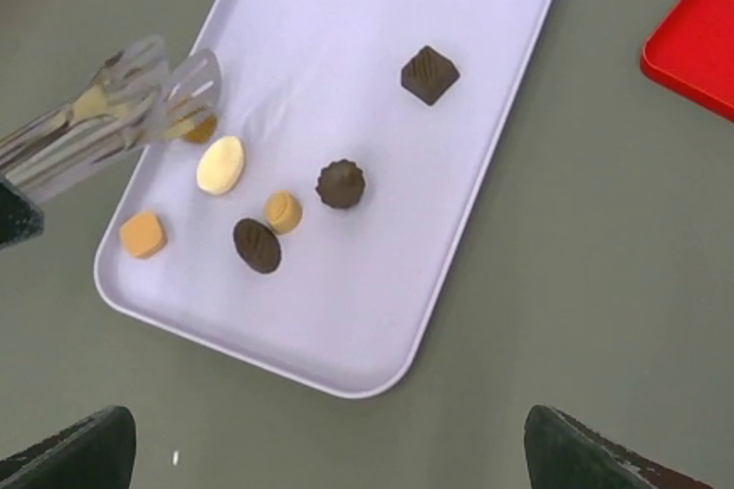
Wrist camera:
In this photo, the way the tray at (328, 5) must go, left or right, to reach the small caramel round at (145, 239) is left.
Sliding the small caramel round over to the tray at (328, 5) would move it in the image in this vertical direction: up.
